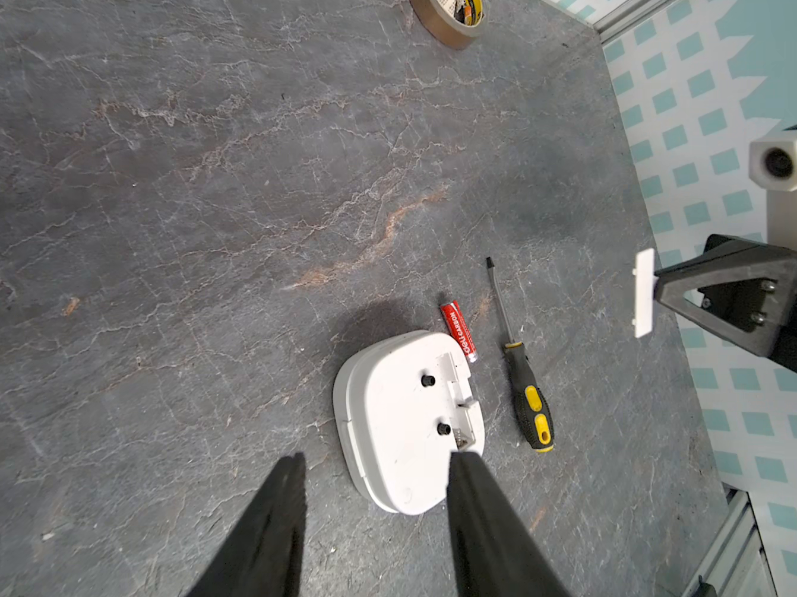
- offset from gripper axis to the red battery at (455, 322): right: 7 centimeters, then down: 10 centimeters
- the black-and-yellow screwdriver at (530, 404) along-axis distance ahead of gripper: 18 centimeters
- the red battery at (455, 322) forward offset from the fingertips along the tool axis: 19 centimeters
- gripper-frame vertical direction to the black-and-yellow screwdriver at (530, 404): down
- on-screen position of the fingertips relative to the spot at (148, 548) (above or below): above
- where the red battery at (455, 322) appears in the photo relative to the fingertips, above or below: above
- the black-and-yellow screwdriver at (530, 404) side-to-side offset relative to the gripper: right: 13 centimeters
